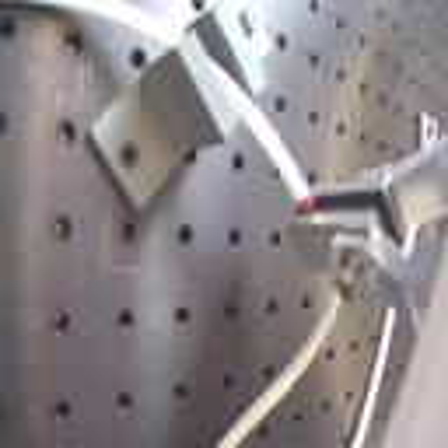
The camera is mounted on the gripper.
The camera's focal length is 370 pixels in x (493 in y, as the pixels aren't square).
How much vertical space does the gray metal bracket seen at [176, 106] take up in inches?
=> approximately 1.1 inches
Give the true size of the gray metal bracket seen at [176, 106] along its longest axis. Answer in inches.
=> approximately 1.7 inches
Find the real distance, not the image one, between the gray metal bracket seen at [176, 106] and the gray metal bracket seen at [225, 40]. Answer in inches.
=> approximately 1.0 inches
